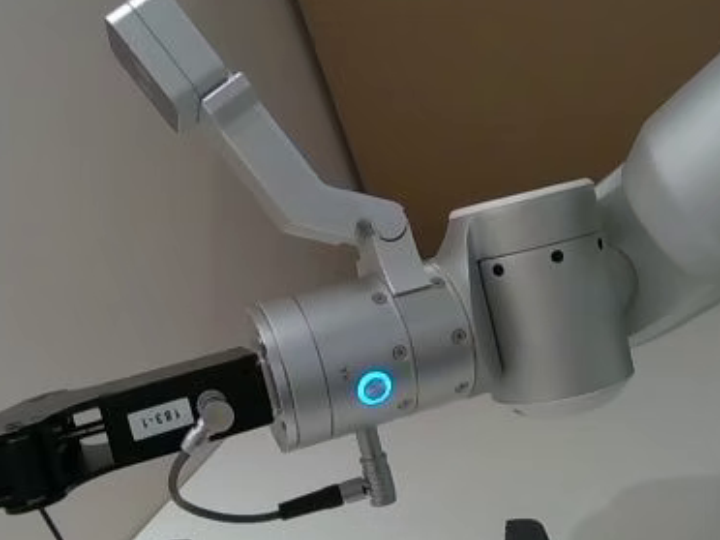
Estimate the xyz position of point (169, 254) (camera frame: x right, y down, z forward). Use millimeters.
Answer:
(-172, -14, 680)

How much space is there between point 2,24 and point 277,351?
1.440ft

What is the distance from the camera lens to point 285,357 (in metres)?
0.259

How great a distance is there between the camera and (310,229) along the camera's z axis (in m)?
0.280

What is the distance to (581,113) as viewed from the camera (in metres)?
0.775

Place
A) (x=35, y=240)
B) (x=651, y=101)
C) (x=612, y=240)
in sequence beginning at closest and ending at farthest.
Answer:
1. (x=612, y=240)
2. (x=35, y=240)
3. (x=651, y=101)

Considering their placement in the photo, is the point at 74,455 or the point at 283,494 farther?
the point at 283,494

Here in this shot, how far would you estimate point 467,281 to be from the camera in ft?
0.941

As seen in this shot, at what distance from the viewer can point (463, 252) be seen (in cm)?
29.2

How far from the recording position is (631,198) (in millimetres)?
304

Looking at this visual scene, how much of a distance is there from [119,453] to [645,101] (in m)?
0.649

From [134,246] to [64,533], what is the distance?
0.238m

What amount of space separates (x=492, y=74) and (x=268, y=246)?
29.1 centimetres

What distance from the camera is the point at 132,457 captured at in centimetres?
24.5

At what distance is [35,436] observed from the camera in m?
0.225

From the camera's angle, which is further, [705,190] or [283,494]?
[283,494]

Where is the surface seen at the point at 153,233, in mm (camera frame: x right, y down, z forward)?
(-182, -32, 667)

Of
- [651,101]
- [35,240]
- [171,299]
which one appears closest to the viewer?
[35,240]

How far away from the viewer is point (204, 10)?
2.477ft

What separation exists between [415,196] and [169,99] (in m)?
0.657

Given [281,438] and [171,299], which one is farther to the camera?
[171,299]

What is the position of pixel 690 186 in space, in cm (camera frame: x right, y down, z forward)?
(11.6, -2.9, 27.5)

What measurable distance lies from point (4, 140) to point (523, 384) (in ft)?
1.432
